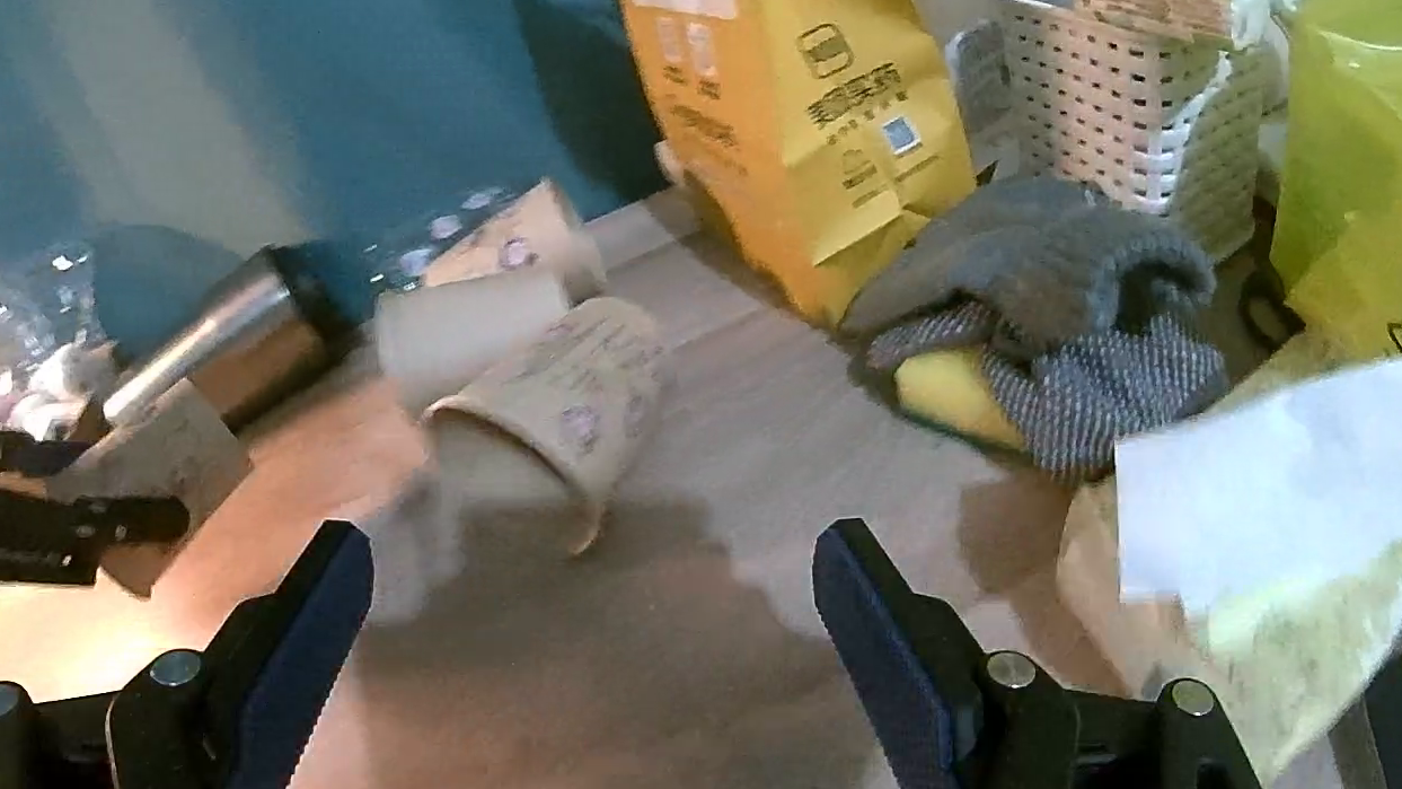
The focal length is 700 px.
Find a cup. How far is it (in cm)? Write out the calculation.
Location: (442, 336)
Edges: (381, 368), (532, 268)
Size in pixels = √((532 − 381)² + (368 − 268)²) = 181 px
True size ≈ 8.0 cm
Distance from the camera = focal length × true size ÷ size in pixels = 700 × 8.0 ÷ 181 = 30.9 cm
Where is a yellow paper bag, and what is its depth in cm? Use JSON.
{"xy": [793, 71], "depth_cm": 22.9}
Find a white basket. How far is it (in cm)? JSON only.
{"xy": [1144, 117], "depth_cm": 17.7}
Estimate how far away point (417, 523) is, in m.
0.291
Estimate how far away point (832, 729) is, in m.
0.161
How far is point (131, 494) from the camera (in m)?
0.242
